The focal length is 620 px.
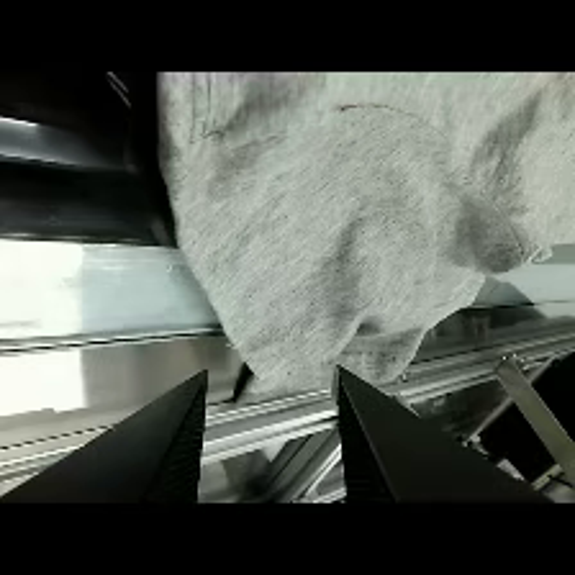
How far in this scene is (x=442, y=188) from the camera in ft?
0.822

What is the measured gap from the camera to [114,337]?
8.02 inches

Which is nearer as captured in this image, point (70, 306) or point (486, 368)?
point (70, 306)

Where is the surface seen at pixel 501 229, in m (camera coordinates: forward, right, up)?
(0.280, 0.106, 0.031)

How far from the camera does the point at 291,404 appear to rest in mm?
324

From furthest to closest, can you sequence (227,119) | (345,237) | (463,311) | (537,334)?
1. (537,334)
2. (463,311)
3. (345,237)
4. (227,119)

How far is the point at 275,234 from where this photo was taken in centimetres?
20.8

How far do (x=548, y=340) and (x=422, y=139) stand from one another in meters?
0.433

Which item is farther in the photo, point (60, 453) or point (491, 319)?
point (491, 319)

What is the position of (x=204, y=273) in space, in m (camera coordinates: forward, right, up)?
(0.199, -0.021, 0.008)

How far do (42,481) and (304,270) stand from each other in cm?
16.4

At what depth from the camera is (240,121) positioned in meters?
0.159

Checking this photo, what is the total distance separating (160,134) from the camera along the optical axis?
0.146m

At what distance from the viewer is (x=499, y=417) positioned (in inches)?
25.78

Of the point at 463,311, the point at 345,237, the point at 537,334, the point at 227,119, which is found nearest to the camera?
the point at 227,119

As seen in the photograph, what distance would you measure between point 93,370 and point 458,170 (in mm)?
160

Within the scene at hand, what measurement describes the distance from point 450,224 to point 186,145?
0.555 ft

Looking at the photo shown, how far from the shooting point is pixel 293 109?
0.161 m

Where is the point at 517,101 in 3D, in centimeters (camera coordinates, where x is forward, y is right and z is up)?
(24.0, 9.7, 7.7)

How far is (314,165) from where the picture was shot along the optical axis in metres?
0.196

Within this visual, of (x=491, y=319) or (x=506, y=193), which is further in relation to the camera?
(x=491, y=319)

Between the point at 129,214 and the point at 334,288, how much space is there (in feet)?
0.337
